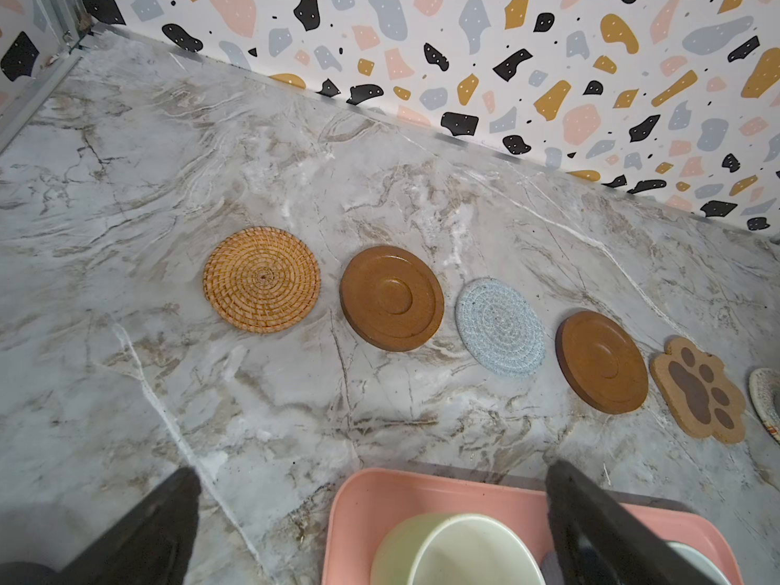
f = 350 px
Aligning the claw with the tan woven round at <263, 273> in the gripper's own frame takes 9.9 cm to the left and 5.4 cm down.
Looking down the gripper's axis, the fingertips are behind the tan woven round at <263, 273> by 24.9 cm.
